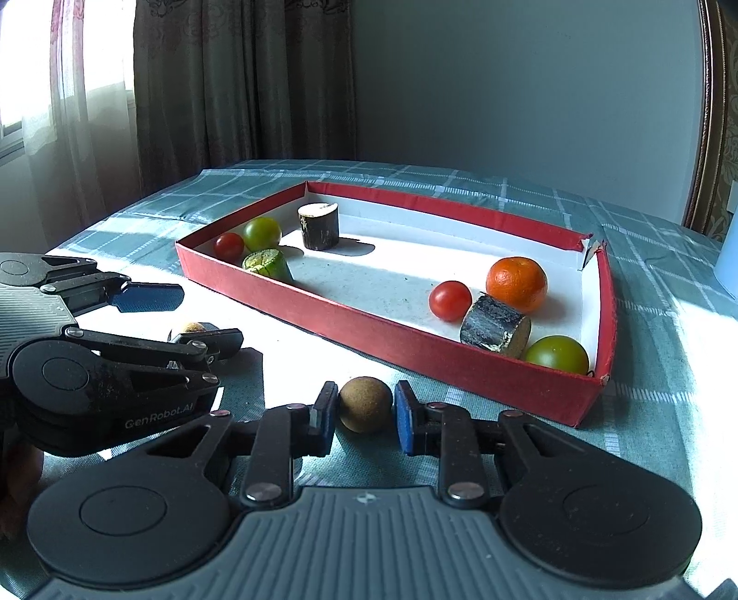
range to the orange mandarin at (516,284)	21.1 centimeters.
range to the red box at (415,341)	16.7 centimeters.
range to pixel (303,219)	29.1 centimeters.
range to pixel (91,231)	41.4 centimeters.
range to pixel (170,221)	39.4 centimeters.
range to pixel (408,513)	5.2 centimeters.
